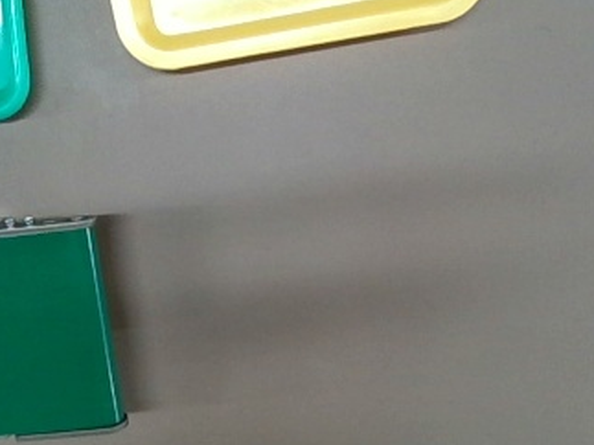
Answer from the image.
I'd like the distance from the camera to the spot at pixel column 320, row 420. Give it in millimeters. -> 593 mm
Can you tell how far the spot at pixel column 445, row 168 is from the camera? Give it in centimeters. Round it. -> 56 cm
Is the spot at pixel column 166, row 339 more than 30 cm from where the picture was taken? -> Yes
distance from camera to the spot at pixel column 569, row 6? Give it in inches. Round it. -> 21 in
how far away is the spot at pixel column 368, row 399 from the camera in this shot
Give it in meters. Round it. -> 0.59 m
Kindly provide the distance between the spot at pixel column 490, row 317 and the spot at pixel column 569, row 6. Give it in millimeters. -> 244 mm
